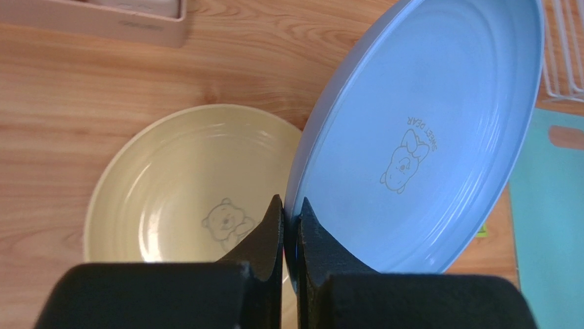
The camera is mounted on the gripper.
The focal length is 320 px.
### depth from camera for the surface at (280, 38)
It's about 318 millimeters away.

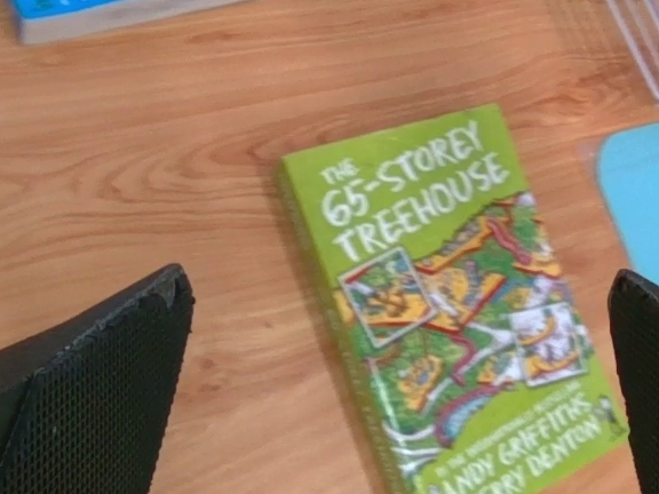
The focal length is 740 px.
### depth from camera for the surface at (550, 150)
It's about 457 millimeters away.

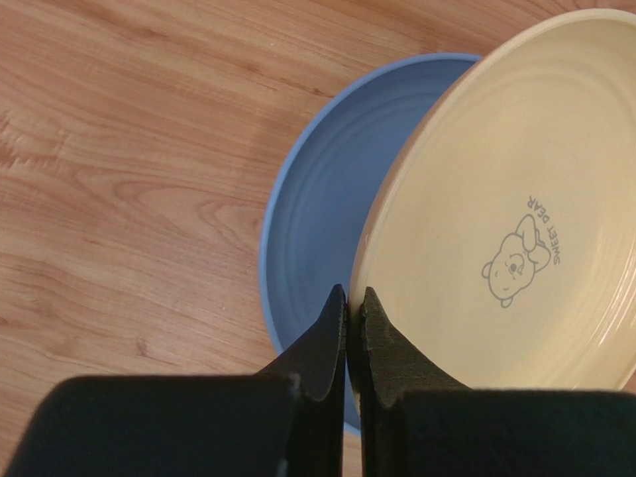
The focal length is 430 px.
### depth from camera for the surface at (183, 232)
It's about 237 millimeters away.

